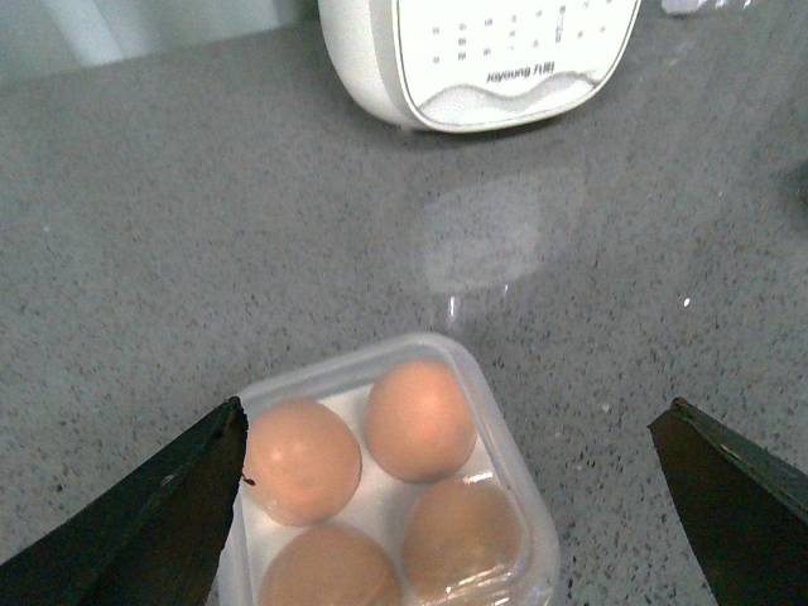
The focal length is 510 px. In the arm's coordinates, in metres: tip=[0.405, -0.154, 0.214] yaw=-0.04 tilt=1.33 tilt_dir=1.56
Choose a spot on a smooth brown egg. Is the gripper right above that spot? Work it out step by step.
Smooth brown egg: at (332, 564)
Spot straight below the gripper: (454, 533)
Gap right in the image ≈ -0.034 m
Gap up in the image ≈ -0.006 m
Image right, in the arm's axes = (cos(yaw), sin(yaw)) = (cos(-0.04), sin(-0.04)) = (0.999, -0.040)
Image up, in the arm's axes = (-sin(yaw), cos(yaw)) = (0.040, 0.999)
Move = gap right * image right + gap up * image up = -0.034 * (0.999, -0.040) + (-0.006) * (0.040, 0.999) = (-0.034, -0.005) m
Target = tip + move = (0.405, -0.154) + (-0.034, -0.005) = (0.371, -0.159) m
Distance to move = sqrt((-0.034)^2 + (-0.005)^2) = 0.034 m
Lined up (within 0.02 m)? 0.034 >= 0.02, so no
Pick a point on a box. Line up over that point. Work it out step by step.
Box: at (323, 378)
Spot straight below the gripper: (454, 533)
Gap right in the image ≈ -0.041 m
Gap up in the image ≈ 0.050 m
Image right, in the arm's axes = (cos(yaw), sin(yaw)) = (cos(-0.04), sin(-0.04)) = (0.999, -0.040)
Image up, in the arm's axes = (-sin(yaw), cos(yaw)) = (0.040, 0.999)
Move = gap right * image right + gap up * image up = -0.041 * (0.999, -0.040) + 0.050 * (0.040, 0.999) = (-0.039, 0.052) m
Target = tip + move = (0.405, -0.154) + (-0.039, 0.052) = (0.366, -0.102) m
Distance to move = sqrt((-0.039)^2 + 0.052^2) = 0.065 m
Lined up to begin with (within 0.02 m)? 0.065 >= 0.02, so no
